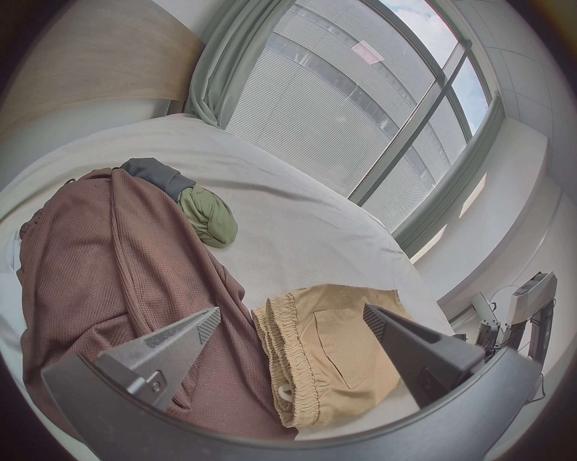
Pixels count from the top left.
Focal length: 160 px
Distance from camera to the spot at pixel (420, 192) minus distance to the spot at pixel (269, 180): what is it? Answer: 0.788 meters.
Not the pixel distance, the real one: how far is the spot at pixel (269, 180) from the spot at pixel (326, 343)? Answer: 0.539 meters.
2 meters: is the spot at pixel (359, 128) farther than that from the camera? Answer: No.
distance camera the spot at pixel (395, 126) Answer: 1.058 meters.
Need depth of the spot at pixel (326, 343) from the camera. Answer: 0.198 meters.
